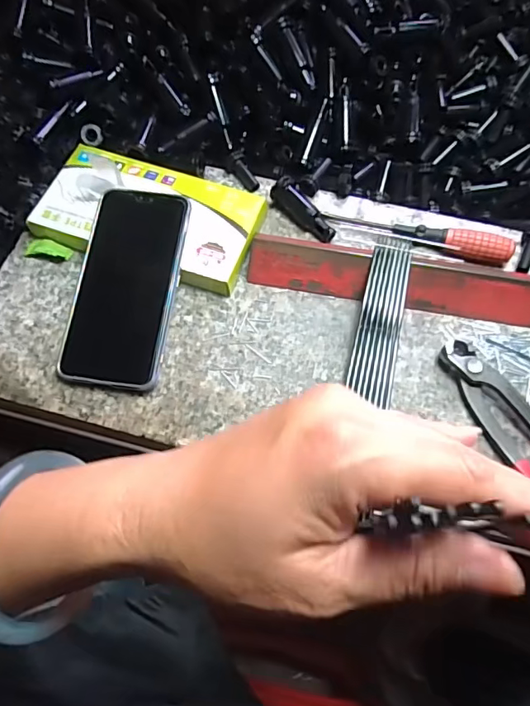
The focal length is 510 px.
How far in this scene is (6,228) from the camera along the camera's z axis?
43.9 centimetres

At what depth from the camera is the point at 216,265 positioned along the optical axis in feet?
1.296

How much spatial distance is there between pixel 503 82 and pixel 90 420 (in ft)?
1.487

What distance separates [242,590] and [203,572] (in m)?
0.012

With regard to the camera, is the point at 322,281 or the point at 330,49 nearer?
the point at 322,281

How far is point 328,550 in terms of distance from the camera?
0.145 meters

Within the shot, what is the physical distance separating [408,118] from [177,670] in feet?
1.695

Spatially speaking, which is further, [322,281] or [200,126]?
[200,126]

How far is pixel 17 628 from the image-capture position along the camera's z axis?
0.185 meters

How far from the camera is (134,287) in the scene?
377 millimetres

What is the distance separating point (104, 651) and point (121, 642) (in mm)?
14

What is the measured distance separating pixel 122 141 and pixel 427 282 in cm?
29.9

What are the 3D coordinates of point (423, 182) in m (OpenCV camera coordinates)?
(0.144, -0.154, 0.456)

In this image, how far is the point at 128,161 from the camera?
43.8 centimetres

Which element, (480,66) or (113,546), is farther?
(480,66)

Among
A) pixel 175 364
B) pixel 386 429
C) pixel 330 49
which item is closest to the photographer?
pixel 386 429

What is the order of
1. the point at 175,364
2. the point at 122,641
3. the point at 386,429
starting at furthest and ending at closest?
the point at 122,641, the point at 175,364, the point at 386,429

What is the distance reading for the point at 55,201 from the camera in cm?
42.1

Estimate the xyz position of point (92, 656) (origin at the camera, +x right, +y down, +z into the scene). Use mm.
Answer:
(-141, 247, 411)

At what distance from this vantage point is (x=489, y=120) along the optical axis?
449 millimetres

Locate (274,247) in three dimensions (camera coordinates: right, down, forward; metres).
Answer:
(0.008, -0.083, 0.400)

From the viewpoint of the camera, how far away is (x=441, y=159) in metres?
0.456

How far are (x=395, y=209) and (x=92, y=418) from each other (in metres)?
0.312
